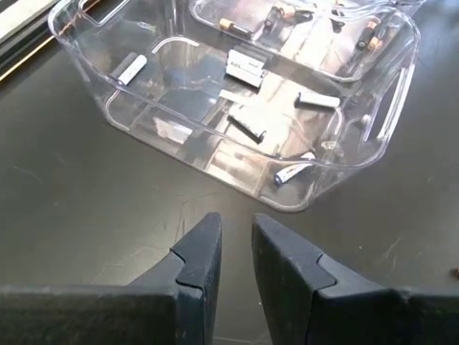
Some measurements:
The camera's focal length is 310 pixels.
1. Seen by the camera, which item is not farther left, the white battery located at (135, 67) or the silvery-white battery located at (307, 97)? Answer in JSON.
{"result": "the silvery-white battery"}
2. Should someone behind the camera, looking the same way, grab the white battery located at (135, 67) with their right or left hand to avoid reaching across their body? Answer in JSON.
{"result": "left"}
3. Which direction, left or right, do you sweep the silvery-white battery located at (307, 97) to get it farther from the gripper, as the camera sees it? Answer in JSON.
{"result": "right"}
